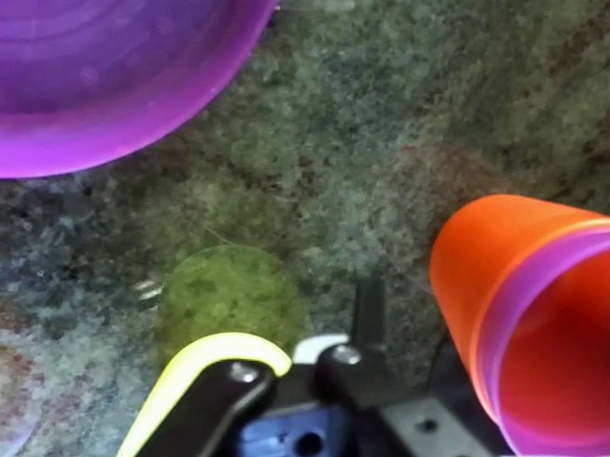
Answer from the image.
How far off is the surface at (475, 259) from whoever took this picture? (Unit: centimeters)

20.6 centimeters

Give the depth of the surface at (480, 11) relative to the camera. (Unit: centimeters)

24.3 centimeters

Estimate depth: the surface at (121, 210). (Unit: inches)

9.8 inches

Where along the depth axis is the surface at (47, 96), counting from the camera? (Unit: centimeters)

23.5 centimeters

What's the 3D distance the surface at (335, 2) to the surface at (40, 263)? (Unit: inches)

5.7 inches

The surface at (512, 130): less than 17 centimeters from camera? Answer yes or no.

no

